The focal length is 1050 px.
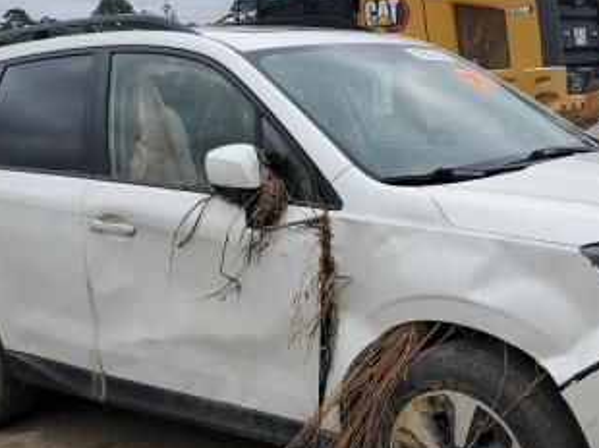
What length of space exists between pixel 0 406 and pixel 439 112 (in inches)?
99.4

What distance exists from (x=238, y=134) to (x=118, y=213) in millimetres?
620

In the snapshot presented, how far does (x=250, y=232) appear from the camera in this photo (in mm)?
3717

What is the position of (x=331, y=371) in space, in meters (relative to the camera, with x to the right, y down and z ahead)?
(0.11, 0.50, 3.54)

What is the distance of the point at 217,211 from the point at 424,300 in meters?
0.95

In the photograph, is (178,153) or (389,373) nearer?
(389,373)

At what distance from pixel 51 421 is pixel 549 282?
3109mm

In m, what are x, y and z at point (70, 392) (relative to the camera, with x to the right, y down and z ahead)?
(-0.99, 0.74, 4.61)

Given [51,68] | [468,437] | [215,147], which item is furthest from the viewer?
[51,68]

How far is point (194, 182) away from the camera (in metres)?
4.01

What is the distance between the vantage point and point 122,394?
4.34 meters

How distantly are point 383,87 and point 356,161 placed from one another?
2.25 feet

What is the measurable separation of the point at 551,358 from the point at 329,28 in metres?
2.41

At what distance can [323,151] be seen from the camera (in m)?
3.64

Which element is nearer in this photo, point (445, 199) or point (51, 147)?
point (445, 199)

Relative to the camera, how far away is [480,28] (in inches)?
445

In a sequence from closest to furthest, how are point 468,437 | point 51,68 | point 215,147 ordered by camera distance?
1. point 468,437
2. point 215,147
3. point 51,68

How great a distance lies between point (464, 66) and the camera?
189 inches

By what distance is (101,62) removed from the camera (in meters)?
4.52

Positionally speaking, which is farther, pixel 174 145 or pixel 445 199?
pixel 174 145

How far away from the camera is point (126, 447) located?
192 inches

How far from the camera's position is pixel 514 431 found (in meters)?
3.07

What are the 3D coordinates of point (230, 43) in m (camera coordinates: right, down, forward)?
(-0.26, -0.69, 4.10)
